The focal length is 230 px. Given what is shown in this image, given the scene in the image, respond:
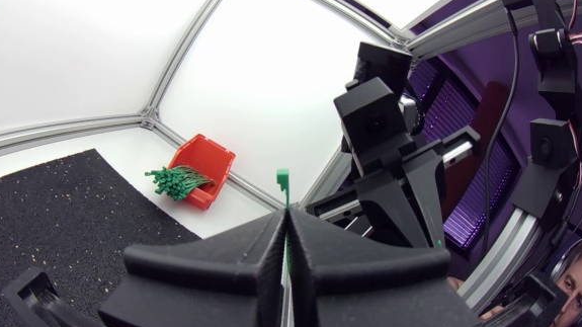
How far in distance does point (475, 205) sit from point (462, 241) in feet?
2.022

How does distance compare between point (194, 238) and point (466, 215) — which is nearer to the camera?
point (194, 238)

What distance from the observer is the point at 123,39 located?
17.76 inches

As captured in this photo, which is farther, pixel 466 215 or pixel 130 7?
pixel 466 215

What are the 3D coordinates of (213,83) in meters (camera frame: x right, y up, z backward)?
(-0.284, 0.291, -0.768)

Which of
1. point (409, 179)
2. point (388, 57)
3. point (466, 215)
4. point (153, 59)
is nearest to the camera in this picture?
point (409, 179)

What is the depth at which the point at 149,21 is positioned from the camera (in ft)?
1.629

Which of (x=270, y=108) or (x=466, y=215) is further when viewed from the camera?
(x=466, y=215)

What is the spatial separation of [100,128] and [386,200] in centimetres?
76.1

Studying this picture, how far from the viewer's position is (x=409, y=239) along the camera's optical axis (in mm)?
123

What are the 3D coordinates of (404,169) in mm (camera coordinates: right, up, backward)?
(85, -5, -157)

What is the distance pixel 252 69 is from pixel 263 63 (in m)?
0.045

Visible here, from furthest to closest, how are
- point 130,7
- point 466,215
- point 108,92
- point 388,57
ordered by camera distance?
point 466,215 → point 108,92 → point 130,7 → point 388,57

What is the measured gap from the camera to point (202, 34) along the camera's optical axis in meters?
0.722

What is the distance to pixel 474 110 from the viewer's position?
2295 millimetres

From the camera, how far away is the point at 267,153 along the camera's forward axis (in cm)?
82.4

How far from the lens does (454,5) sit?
4.212 ft

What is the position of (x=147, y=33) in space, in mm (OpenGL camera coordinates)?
(-447, 399, -526)

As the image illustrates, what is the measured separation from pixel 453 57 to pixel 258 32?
2421 mm

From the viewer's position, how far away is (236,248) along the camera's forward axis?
53 mm

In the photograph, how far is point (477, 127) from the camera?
1.862m

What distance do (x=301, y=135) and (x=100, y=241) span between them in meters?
0.683

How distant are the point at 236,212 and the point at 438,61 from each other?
2.856 metres
